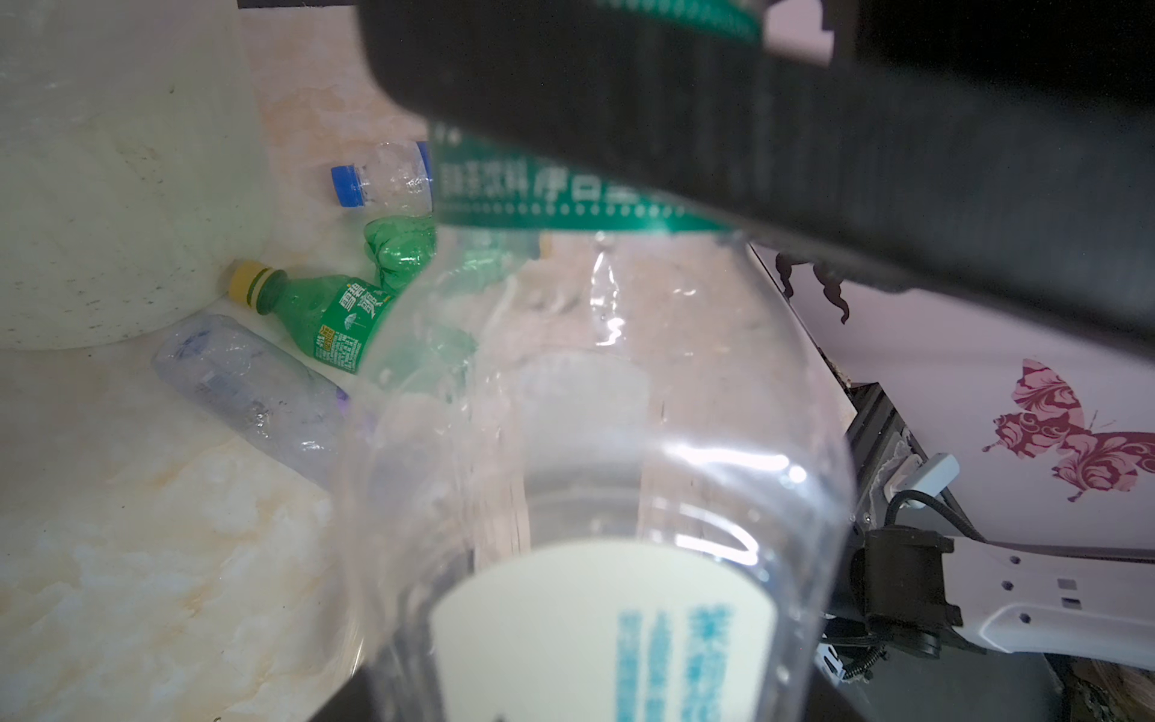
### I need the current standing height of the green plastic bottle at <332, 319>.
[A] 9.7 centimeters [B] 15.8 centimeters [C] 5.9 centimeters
[C]

